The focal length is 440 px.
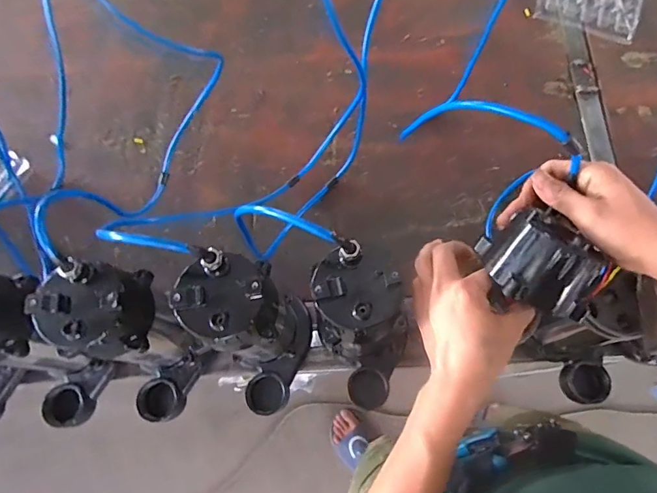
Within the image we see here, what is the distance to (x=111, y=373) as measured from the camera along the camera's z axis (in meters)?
0.61

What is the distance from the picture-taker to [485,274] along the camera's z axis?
1.292 ft

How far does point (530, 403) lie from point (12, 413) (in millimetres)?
1691

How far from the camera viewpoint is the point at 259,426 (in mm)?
1369

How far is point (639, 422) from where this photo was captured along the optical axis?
1248 millimetres

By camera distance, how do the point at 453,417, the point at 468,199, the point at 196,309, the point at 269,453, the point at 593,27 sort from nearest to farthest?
the point at 453,417, the point at 196,309, the point at 468,199, the point at 593,27, the point at 269,453

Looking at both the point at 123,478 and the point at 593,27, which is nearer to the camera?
the point at 593,27

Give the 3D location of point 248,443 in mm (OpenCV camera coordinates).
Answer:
(-245, 611, 1359)

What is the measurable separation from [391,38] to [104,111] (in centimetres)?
51.6

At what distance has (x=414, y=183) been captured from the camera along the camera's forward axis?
704 mm

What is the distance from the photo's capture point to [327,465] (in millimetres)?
1362

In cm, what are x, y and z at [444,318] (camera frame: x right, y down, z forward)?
(10.5, 6.5, 38.8)

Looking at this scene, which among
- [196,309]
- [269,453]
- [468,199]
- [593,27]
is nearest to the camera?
[196,309]

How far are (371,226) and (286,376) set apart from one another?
0.832 ft

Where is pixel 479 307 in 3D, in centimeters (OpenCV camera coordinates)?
(13.1, 5.3, 37.2)

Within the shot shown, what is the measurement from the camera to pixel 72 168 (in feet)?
2.42

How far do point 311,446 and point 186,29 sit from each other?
1.18 m

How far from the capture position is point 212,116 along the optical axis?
2.572 feet

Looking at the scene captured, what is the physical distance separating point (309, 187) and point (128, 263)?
30.9cm

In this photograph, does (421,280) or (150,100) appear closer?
(421,280)

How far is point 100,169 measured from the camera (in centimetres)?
74.1

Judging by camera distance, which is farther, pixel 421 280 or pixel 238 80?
pixel 238 80

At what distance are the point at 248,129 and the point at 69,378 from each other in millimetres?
459
